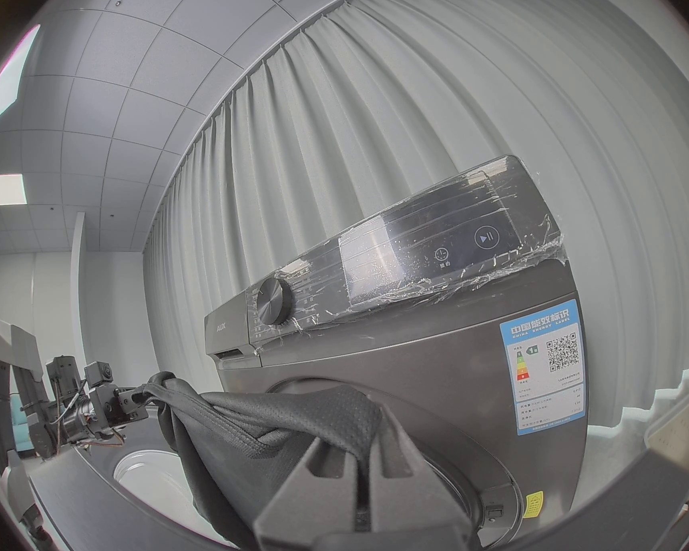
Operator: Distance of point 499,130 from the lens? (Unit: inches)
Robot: 20.3 inches from the camera.
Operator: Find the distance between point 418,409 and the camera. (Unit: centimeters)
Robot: Close to 17.2 centimeters.
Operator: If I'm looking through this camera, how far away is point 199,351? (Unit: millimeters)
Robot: 1529 millimeters, roughly.
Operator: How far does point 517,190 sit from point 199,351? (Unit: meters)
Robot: ~2.103 meters
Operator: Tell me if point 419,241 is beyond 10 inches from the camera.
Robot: No
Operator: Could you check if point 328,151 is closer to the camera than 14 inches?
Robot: No
